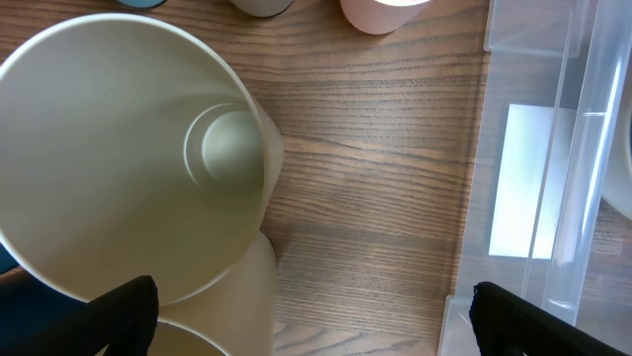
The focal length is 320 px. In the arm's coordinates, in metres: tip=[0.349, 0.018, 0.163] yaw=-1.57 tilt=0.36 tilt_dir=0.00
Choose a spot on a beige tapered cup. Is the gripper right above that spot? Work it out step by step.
Beige tapered cup: pixel (141, 142)
Spot straight below the gripper: (315, 200)
Error right in the image ≈ -0.100 m
Error up in the image ≈ 0.045 m
Image right, in the arm's axes = (cos(yaw), sin(yaw)) = (cos(-1.57), sin(-1.57)) = (0.001, -1.000)
Image up, in the arm's axes = (-sin(yaw), cos(yaw)) = (1.000, 0.001)
Move = error right × image right + error up × image up = -0.100 × (0.001, -1.000) + 0.045 × (1.000, 0.001) = (0.045, 0.100) m
Target = tip + move = (0.349, 0.018) + (0.045, 0.100) = (0.394, 0.118) m
Distance to move = √(0.045² + 0.100²) = 0.110 m
Lined up (within 0.02 m)? 0.110 ≥ 0.02, so no
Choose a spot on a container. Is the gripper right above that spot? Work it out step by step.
Container: pixel (558, 41)
Spot straight below the gripper: (315, 200)
Error right in the image ≈ 0.187 m
Error up in the image ≈ 0.129 m
Image right, in the arm's axes = (cos(yaw), sin(yaw)) = (cos(-1.57), sin(-1.57)) = (0.001, -1.000)
Image up, in the arm's axes = (-sin(yaw), cos(yaw)) = (1.000, 0.001)
Move = error right × image right + error up × image up = 0.187 × (0.001, -1.000) + 0.129 × (1.000, 0.001) = (0.129, -0.187) m
Target = tip + move = (0.349, 0.018) + (0.129, -0.187) = (0.478, -0.169) m
Distance to move = √(0.129² + (-0.187)²) = 0.227 m
Lined up (within 0.02 m)? 0.227 ≥ 0.02, so no
